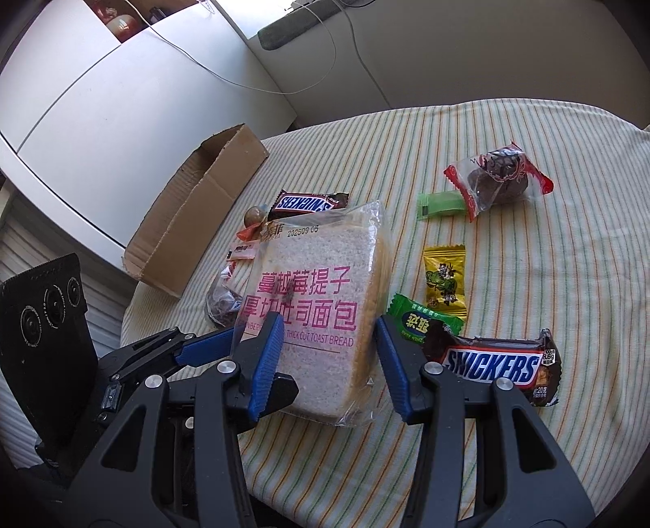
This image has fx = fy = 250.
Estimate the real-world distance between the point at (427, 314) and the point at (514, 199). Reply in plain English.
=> I get 10.4 cm.
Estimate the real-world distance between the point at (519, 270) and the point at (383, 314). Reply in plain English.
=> I get 9.3 cm.
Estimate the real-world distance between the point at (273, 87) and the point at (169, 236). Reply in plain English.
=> I get 61.3 cm.
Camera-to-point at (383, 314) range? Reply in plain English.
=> Estimated at 11.7 cm.
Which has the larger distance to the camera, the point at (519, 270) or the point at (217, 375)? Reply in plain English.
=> Farther: the point at (519, 270)
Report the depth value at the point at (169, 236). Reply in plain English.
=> It's about 24.1 cm away.
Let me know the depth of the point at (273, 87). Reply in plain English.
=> About 61.7 cm from the camera.
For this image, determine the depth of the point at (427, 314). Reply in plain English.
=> 13.2 cm, roughly.
